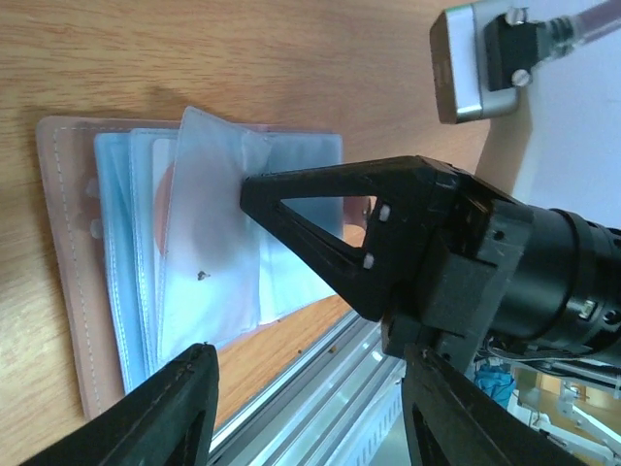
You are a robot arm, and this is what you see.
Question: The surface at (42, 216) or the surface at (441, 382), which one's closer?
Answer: The surface at (441, 382).

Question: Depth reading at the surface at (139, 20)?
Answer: 12.8 cm.

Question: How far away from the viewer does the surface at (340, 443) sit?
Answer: 29.7 cm.

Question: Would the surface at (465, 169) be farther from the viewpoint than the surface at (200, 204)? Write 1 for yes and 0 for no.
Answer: 1

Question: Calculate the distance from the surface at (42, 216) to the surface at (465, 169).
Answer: 50.6 cm.

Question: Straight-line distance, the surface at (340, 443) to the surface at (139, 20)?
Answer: 30.4 cm.

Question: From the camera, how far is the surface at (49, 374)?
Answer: 12.0 cm.

